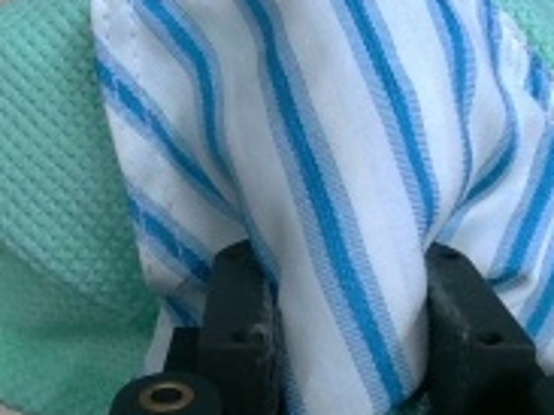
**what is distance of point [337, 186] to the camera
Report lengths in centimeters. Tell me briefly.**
About 8.5 cm from the camera.

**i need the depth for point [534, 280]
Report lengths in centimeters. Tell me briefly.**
About 9.8 cm.

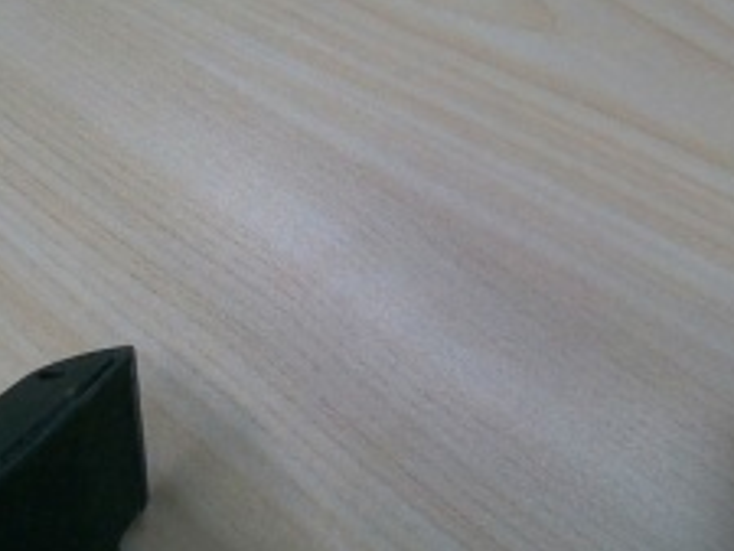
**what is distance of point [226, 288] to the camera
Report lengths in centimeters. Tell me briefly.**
About 11.5 cm from the camera.

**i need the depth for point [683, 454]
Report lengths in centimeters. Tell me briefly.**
About 9.7 cm.

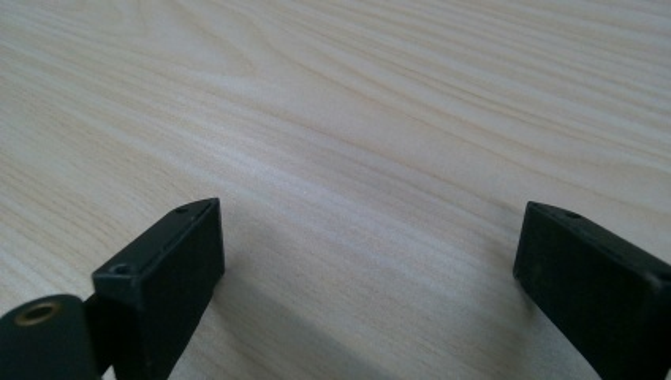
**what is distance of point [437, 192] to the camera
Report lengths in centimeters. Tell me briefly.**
About 11.2 cm from the camera.

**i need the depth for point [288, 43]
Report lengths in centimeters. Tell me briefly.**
About 14.6 cm.

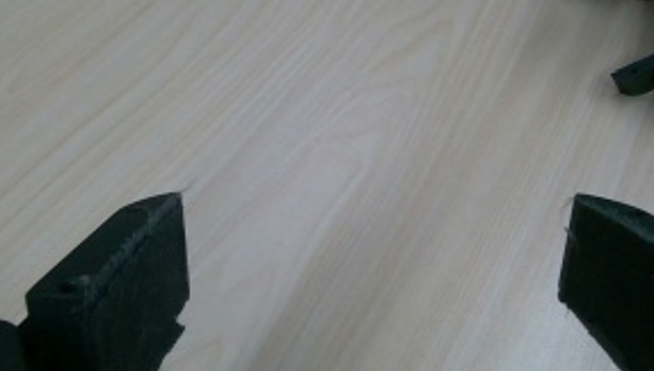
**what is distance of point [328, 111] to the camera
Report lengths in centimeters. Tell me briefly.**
About 28.2 cm from the camera.

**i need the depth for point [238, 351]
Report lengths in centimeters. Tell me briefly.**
About 21.7 cm.

